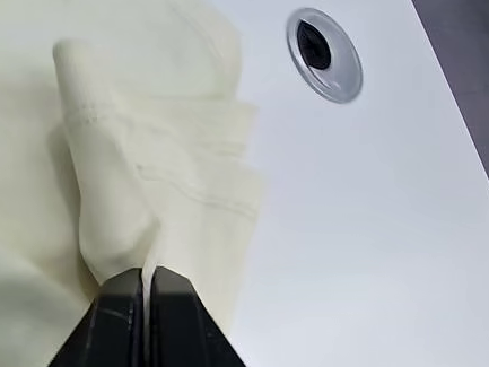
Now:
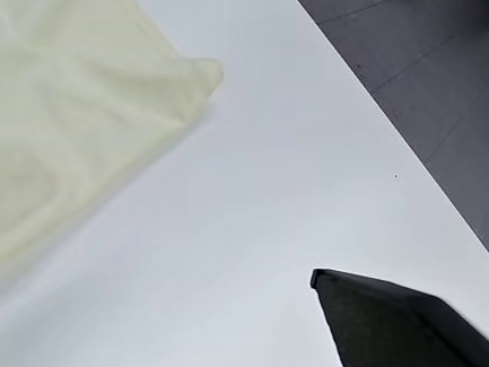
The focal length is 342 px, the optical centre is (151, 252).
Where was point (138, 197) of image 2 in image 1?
out of view
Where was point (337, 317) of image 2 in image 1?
on the gripper
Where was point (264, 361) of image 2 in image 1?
out of view
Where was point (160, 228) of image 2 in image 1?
out of view
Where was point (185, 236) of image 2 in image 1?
out of view
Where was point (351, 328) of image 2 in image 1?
on the gripper
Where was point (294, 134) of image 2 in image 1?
out of view
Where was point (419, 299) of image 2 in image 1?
on the gripper
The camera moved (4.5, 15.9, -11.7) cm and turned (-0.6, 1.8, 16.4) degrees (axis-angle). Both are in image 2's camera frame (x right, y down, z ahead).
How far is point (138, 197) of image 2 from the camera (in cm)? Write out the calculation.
Same point in image 1: out of view, so can't triangulate
Depth ≈ 21.7 cm
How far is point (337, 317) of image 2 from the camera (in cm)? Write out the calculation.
Same point in image 1: it moves with the camera, so can't triangulate
Depth ≈ 8.9 cm
